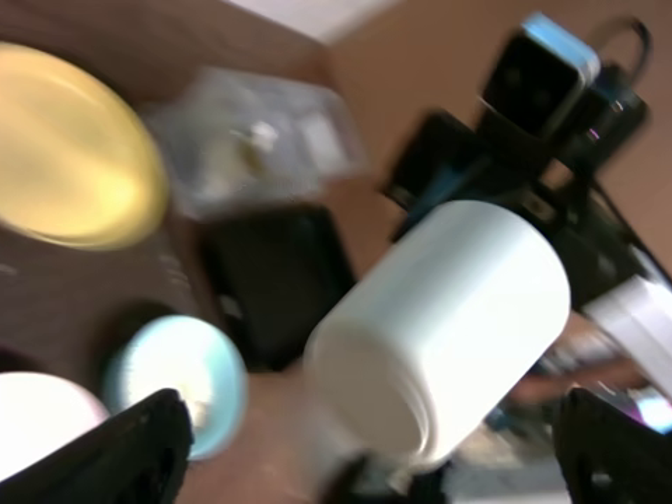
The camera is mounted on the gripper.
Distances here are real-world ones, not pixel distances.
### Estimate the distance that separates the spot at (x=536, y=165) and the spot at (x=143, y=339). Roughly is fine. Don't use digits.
three hundred fifty millimetres

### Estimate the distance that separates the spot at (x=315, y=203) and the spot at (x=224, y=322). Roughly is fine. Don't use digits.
three hundred fifteen millimetres

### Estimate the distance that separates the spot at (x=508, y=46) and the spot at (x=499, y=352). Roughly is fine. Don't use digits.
one hundred fifty-one millimetres

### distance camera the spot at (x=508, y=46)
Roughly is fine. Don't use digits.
two hundred twelve millimetres

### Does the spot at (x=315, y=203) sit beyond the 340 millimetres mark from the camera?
yes

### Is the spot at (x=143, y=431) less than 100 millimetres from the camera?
yes

